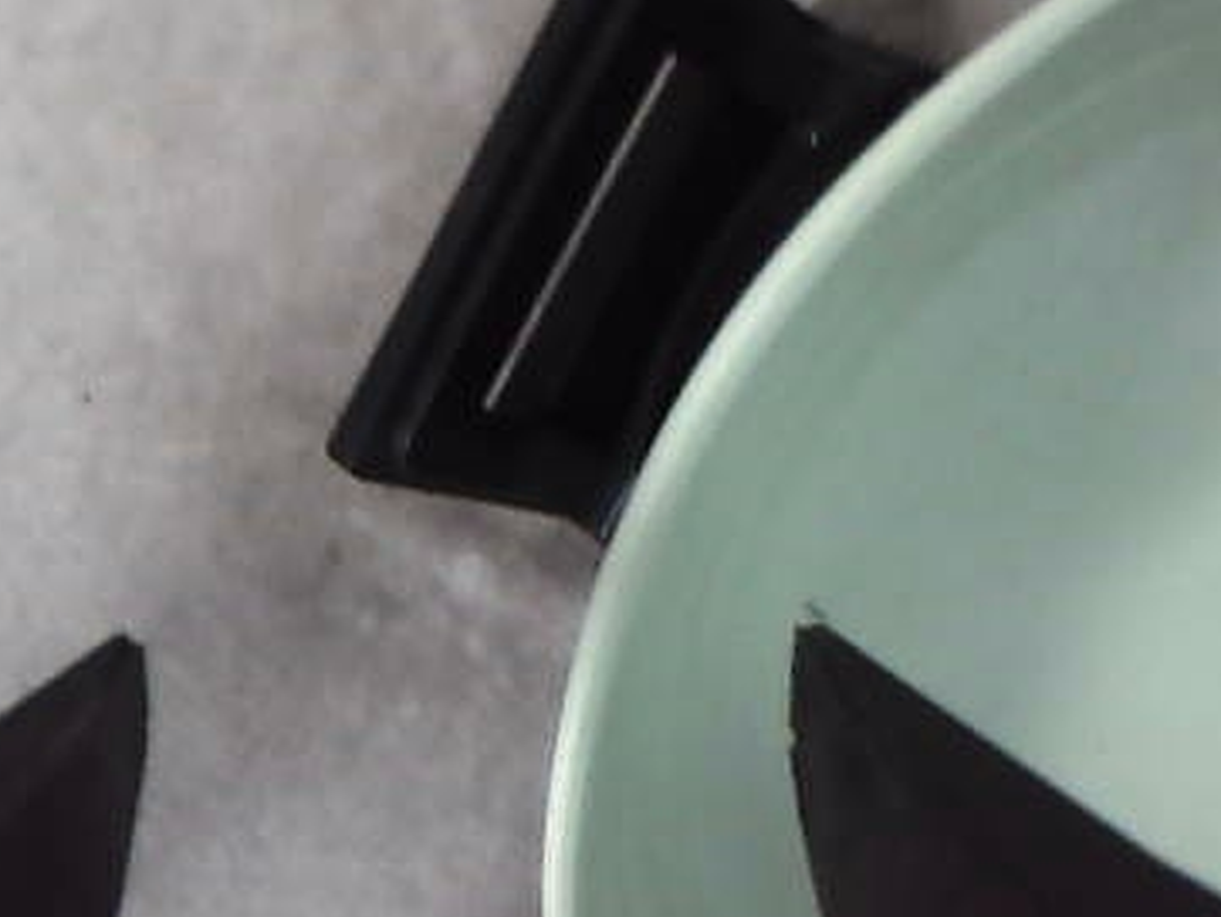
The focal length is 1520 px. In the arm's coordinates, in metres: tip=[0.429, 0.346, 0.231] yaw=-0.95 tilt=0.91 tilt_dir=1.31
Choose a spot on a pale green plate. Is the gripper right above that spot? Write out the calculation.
Pale green plate: pixel (1114, 404)
Going straight down, the gripper lands at: (619, 694)
Gap right in the picture ~ 0.028 m
Gap up in the picture ~ 0.037 m
Picture right, in the arm's axes = (cos(yaw), sin(yaw)) = (cos(-0.95), sin(-0.95)) = (0.582, -0.813)
Picture up, in the arm's axes = (-sin(yaw), cos(yaw)) = (0.813, 0.582)
Move = gap right * picture right + gap up * picture up = 0.028 * (0.582, -0.813) + 0.037 * (0.813, 0.582) = (0.046, -0.001) m
Target = tip + move = (0.429, 0.346) + (0.046, -0.001) = (0.475, 0.345) m
Distance to move = sqrt(0.046**2 + (-0.001)**2) = 0.046 m
Lined up (within 0.02 m)? 0.046 >= 0.02, so no
